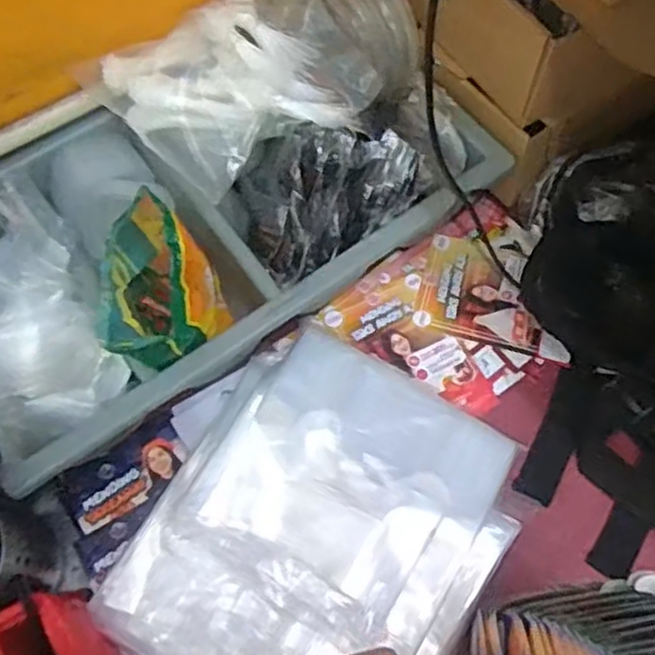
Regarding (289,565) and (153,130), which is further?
(153,130)

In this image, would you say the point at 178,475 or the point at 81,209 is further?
the point at 81,209

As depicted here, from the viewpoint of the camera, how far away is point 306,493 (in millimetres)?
570

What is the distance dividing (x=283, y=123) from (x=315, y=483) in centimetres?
30.2

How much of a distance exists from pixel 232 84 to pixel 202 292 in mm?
198

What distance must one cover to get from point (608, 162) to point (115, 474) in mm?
511

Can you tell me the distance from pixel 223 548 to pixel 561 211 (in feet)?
1.354

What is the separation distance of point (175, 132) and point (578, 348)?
0.401 m

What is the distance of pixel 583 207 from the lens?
2.163ft

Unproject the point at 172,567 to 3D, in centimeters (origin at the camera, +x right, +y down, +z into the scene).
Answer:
(-11.7, 18.0, 56.0)

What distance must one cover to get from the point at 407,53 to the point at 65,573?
540mm

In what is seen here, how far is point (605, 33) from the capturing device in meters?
0.581

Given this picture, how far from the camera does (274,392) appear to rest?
0.604m

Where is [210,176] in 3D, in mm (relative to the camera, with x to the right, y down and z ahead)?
(-99, -128, 613)

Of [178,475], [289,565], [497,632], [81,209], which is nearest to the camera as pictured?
[497,632]

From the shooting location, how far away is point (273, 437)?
0.583 m

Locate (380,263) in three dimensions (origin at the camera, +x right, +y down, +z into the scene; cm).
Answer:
(5.1, -6.2, 70.1)

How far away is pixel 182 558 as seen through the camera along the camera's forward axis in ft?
1.844

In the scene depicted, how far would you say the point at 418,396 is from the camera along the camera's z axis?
2.015 ft

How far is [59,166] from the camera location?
666mm

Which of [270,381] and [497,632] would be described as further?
[270,381]

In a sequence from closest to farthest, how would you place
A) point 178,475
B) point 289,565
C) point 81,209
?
point 289,565
point 178,475
point 81,209

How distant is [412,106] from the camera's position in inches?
25.60
